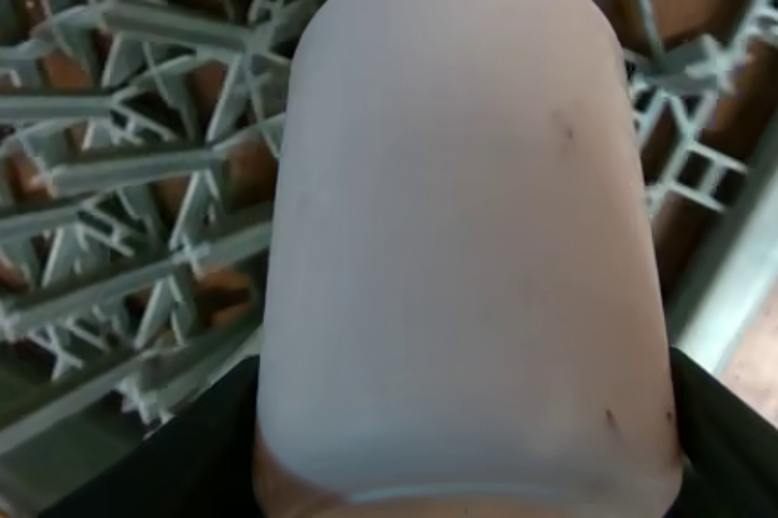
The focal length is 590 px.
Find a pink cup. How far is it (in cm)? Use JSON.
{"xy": [466, 230], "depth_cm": 7.5}
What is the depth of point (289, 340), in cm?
7.7
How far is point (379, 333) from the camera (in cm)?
7.0
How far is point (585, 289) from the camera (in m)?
0.076
